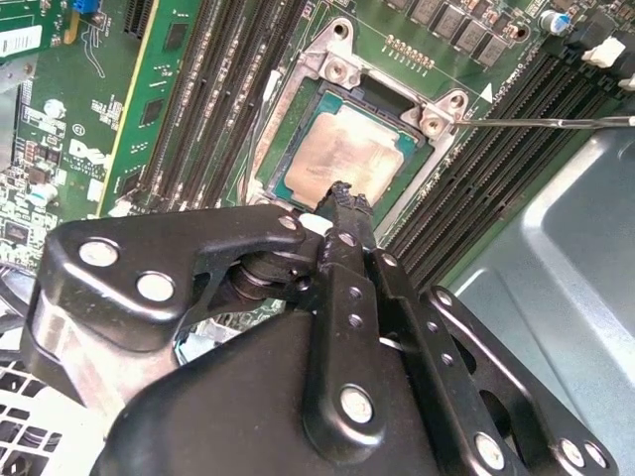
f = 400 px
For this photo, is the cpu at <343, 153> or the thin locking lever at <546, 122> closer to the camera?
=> The thin locking lever
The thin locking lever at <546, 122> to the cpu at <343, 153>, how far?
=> 7.6 cm
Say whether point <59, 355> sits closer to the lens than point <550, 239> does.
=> Yes
